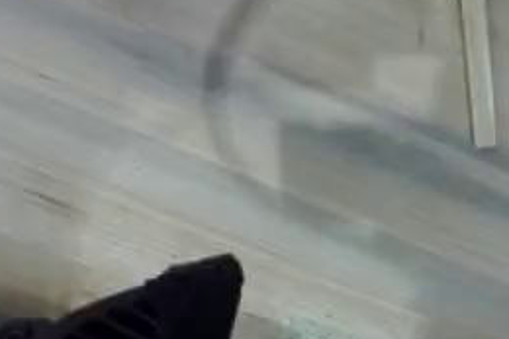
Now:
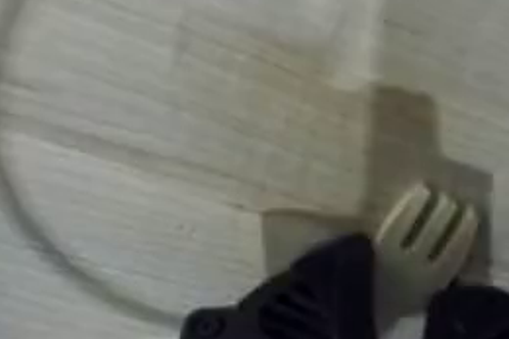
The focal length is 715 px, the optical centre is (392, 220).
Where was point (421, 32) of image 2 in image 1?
out of view
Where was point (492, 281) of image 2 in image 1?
out of view
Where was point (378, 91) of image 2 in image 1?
out of view
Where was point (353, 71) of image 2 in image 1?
out of view
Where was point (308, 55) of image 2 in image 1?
out of view
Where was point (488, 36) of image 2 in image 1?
out of view
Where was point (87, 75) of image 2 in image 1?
out of view
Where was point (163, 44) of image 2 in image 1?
out of view
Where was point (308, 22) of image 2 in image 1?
out of view
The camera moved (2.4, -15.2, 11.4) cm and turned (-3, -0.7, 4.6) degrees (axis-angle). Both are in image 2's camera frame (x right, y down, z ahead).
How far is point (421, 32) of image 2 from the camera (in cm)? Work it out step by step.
In image 1: out of view, so can't triangulate
Depth by eye ≈ 17.8 cm
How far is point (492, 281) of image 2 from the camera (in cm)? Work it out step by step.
In image 1: out of view, so can't triangulate
Depth by eye ≈ 21.1 cm
